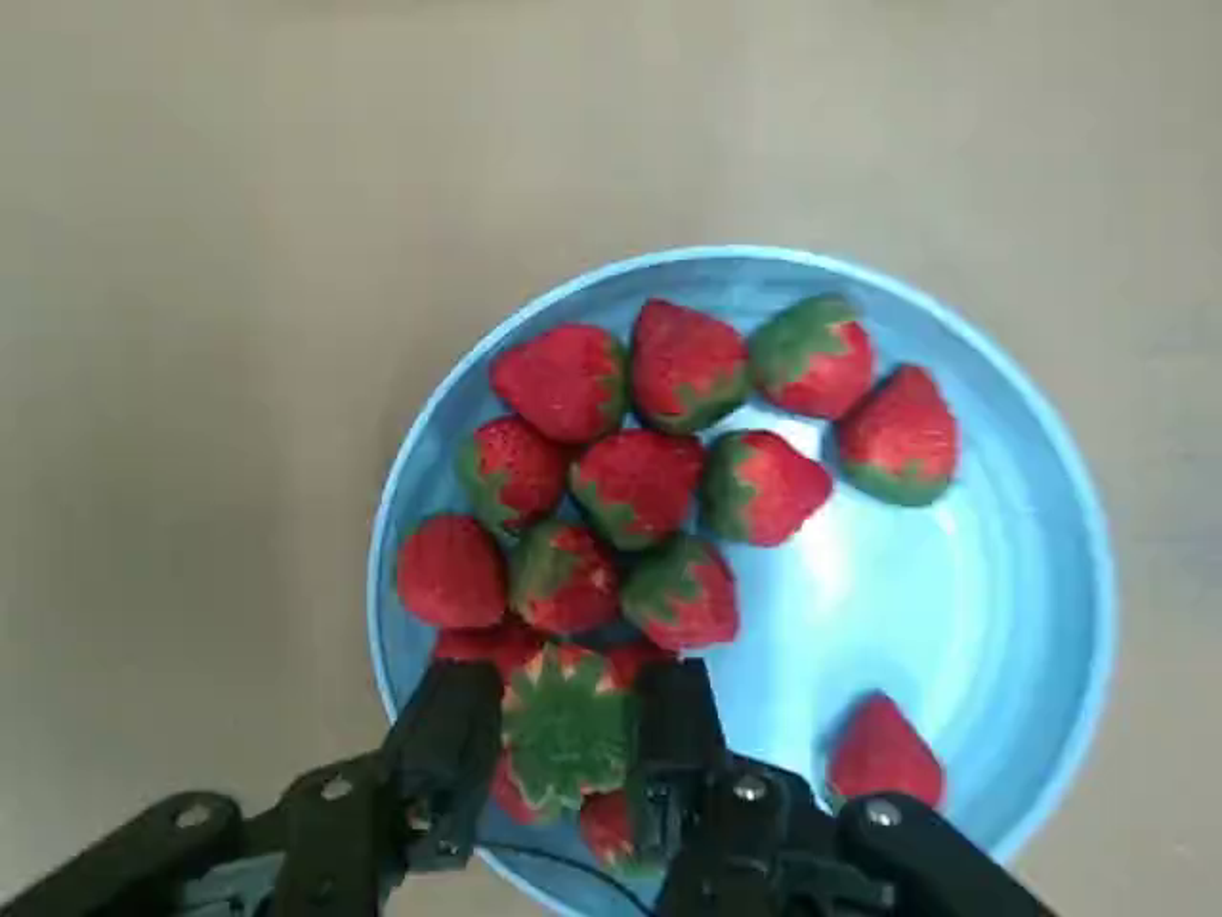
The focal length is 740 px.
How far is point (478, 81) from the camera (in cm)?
21.4
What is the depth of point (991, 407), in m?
0.192
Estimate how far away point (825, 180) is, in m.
0.207
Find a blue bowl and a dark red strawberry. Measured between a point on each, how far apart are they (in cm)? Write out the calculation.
Blue bowl: at (969, 606), depth ≈ 21.1 cm
Dark red strawberry: at (562, 381), depth ≈ 18.9 cm
Difference in the image plane ≈ 13.1 cm
Depth difference = 21.1 - 18.9 = 2.2 cm
Distance = sqrt(difference in the image plane^2 + depth difference^2) = sqrt(13.1^2 + 2.2^2) = 13.3 cm
